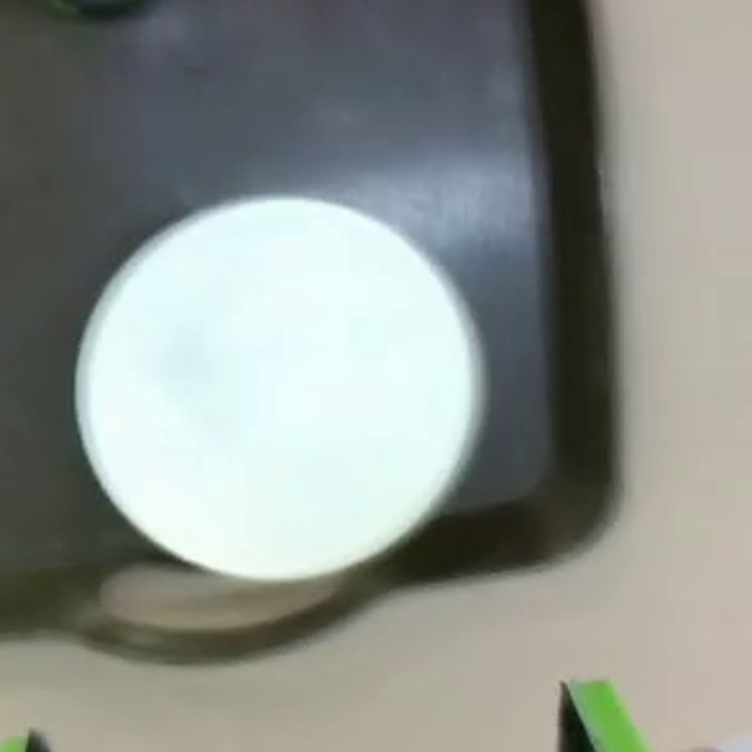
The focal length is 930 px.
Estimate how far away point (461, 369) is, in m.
0.261
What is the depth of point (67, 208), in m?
0.308
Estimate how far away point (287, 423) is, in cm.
26.0
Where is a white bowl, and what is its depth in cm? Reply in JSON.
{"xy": [280, 387], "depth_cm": 25.9}
